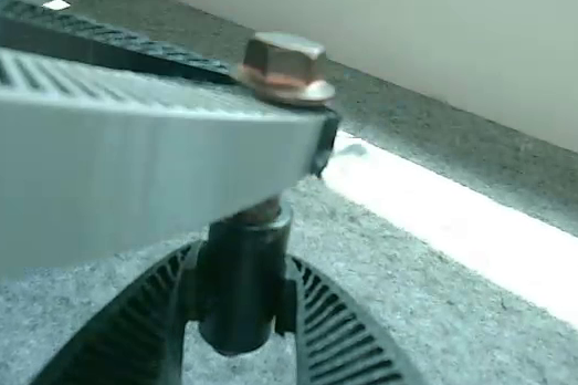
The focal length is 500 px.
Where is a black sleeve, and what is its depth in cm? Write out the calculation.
Position in the image: (239, 281)
Endpoints: (196, 270), (283, 281)
Apparent span = sqrt((283 - 196)**2 + (281 - 270)**2) = 88 px
Physical span ~ 2.0 cm
Depth = focal length * physical span / apparent span = 500 * 2.0 / 88 = 11.4 cm
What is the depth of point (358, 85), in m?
0.499
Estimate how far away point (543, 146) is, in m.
0.431
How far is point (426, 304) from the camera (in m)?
0.275
